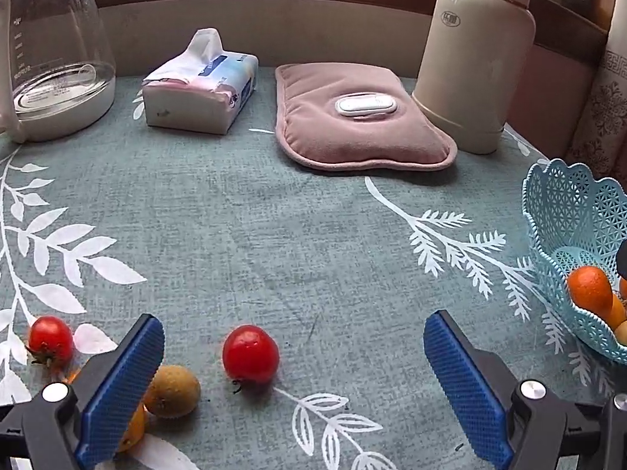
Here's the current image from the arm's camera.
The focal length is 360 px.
Input: If you removed whichever of the orange near column 589, row 286 or the brownish-yellow round fruit near column 171, row 395 is further right in the image, which would remain?
A. the orange
B. the brownish-yellow round fruit
Output: B
Input: After turning the printed photo 180 degrees, which side of the brownish-yellow round fruit near column 171, row 395 is the orange near column 589, row 286 on, left or right?
A. left
B. right
Output: A
Input: Using the usual image convention with the origin at the top-left corner, which has a smaller row index: the brownish-yellow round fruit near column 171, row 395 or the tissue pack near column 201, row 90?
A. the brownish-yellow round fruit
B. the tissue pack
Output: B
Input: Is the part of the basket near column 579, row 220 lost if only the right half of the frame is kept?
A. no
B. yes
Output: A
